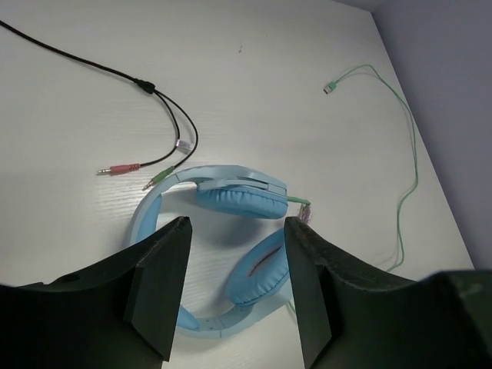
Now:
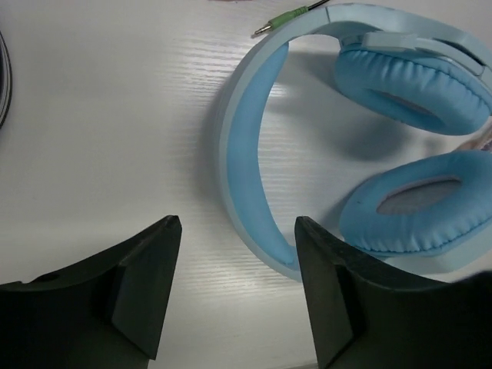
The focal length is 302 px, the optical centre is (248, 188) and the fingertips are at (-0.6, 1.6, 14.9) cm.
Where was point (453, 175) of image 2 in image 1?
[281, 242]
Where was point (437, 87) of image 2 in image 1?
[245, 200]
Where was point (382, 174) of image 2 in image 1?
[248, 252]
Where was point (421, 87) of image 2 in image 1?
[237, 202]
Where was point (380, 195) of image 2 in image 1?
[248, 266]
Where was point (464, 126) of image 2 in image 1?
[274, 214]
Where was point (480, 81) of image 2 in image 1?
[268, 191]
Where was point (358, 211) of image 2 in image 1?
[235, 280]
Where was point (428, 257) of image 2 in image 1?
[272, 295]
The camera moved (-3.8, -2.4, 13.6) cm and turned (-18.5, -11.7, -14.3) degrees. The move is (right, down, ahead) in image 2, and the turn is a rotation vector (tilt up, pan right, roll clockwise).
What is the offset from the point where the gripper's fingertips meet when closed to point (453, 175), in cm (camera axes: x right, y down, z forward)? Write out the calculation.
Match in image 1: (281, 242)
Lens distortion: small
Corrected for the turn = (281, 242) rotated by (18.5, 11.7, 14.3) degrees = (342, 159)
Shift in x = 342 - 453 = -111 px
Pixels from centre = 342 - 248 = 94 px
Depth = (focal length × move right - pixels from centre × move ahead) / shift = (302 × (-3.8) - 94 × 13.6) / (-111) = (-1147.6 - 1278.4) / (-111) = -2426 / (-111) = 21.9 cm
Right of the camera ≈ 15.1 cm
Down from the camera ≈ -1.0 cm
Offset = (right, down, depth) - fingertips = (15.1, -1.0, 21.9) - (-0.6, 1.6, 14.9) = (15.7, -2.6, 7.0) cm
Between the fingers? no
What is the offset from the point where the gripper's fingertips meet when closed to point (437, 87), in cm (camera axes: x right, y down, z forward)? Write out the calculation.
Match in image 1: (245, 200)
Lens distortion: small
Corrected for the turn = (245, 200) rotated by (18.5, 11.7, 14.3) degrees = (318, 107)
Shift in x = 318 - 437 = -119 px
Pixels from centre = 318 - 248 = 70 px
Depth = (focal length × move right - pixels from centre × move ahead) / shift = (302 × (-3.8) - 70 × 13.6) / (-119) = (-1147.6 - 952) / (-119) = -2099.6 / (-119) = 17.6 cm
Right of the camera ≈ 11.2 cm
Down from the camera ≈ -6.0 cm
Offset = (right, down, depth) - fingertips = (11.2, -6.0, 17.6) - (-0.6, 1.6, 14.9) = (11.8, -7.6, 2.7) cm
Between the fingers? no
